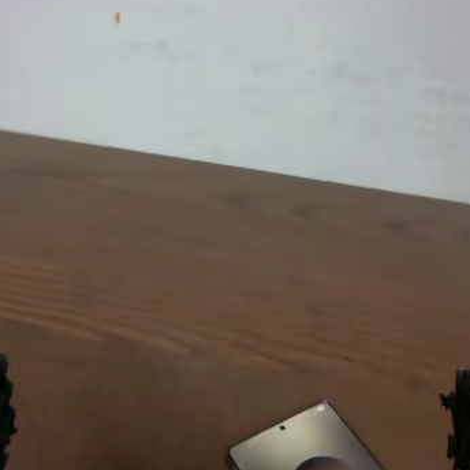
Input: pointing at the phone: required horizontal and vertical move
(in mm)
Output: 40 right, 151 down
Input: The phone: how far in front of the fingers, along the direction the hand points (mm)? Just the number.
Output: 105
